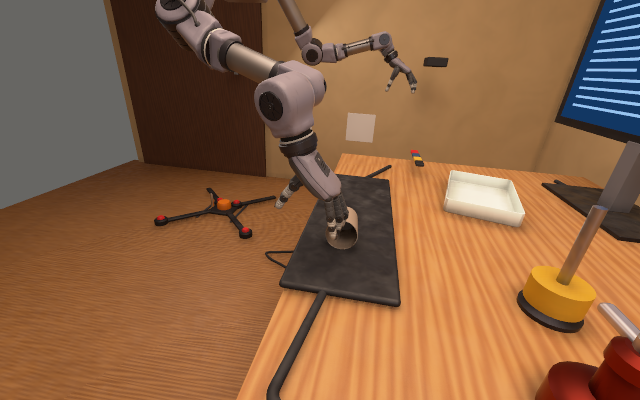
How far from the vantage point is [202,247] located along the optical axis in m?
1.890

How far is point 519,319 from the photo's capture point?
493 mm

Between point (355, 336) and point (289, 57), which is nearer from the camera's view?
point (355, 336)

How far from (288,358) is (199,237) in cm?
178.6

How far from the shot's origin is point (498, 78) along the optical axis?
2.380 m

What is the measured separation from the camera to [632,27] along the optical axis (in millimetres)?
882

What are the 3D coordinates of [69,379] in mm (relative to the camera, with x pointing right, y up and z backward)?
(-940, -674, -1086)

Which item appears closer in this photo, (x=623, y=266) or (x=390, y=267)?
(x=390, y=267)

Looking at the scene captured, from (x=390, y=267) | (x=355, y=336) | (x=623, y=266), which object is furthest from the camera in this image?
(x=623, y=266)

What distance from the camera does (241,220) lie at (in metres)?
2.237

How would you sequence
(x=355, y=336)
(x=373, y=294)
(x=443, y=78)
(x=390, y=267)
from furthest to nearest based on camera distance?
(x=443, y=78), (x=390, y=267), (x=373, y=294), (x=355, y=336)

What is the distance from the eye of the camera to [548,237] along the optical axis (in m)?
0.752

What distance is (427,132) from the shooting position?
2651 millimetres

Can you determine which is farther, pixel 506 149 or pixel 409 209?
pixel 506 149

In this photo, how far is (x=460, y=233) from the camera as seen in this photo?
74.8 cm

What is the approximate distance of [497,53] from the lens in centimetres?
231.3

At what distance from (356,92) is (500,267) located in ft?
7.520

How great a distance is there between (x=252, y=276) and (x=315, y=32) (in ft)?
6.832

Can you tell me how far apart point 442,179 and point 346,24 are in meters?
1.921

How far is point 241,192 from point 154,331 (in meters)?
1.566

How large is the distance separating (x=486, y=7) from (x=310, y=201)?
6.727ft

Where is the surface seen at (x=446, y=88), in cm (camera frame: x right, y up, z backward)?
(108.4, 95.5, -247.9)

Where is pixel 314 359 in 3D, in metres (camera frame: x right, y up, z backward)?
(-0.008, -0.224, -0.406)
